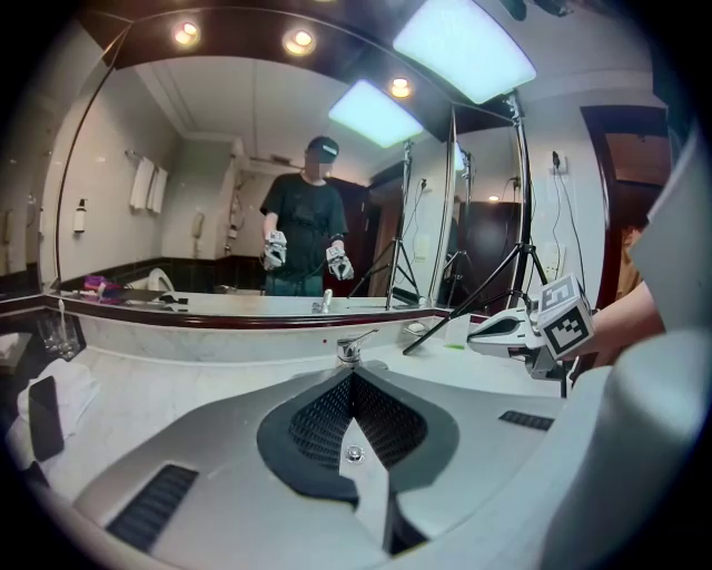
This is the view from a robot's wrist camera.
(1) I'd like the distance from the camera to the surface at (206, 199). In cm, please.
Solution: About 113.8 centimetres.
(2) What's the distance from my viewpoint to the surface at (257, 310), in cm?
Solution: About 70.8 centimetres from the camera.
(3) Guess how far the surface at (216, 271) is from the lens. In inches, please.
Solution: Depth: 53.7 inches.
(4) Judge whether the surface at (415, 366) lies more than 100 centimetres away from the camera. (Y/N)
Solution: N
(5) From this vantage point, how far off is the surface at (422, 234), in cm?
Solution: The camera is 100.9 centimetres from the surface at (422, 234).
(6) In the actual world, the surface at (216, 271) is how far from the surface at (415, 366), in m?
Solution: Just about 1.776 metres.
